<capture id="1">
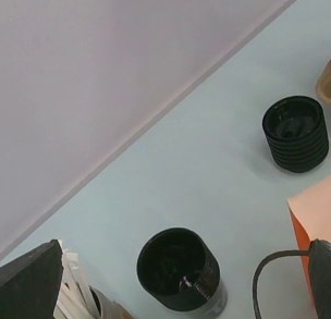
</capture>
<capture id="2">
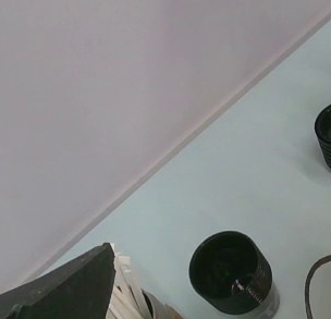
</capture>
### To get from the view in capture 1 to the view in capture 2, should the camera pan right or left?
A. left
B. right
A

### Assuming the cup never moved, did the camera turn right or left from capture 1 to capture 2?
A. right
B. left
B

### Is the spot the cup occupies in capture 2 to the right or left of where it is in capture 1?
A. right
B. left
A

